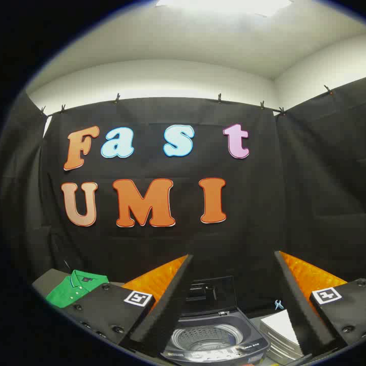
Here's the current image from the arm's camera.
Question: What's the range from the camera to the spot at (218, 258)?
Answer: about 96.6 centimetres

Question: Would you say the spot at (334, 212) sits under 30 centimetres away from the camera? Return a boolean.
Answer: false

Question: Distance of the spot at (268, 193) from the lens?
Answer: about 106.1 centimetres

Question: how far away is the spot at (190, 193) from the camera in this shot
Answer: about 101.7 centimetres

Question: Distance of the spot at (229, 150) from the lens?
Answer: about 109.0 centimetres

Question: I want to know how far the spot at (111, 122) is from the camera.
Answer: about 102.9 centimetres

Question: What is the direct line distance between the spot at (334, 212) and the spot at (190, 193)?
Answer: about 91.4 centimetres

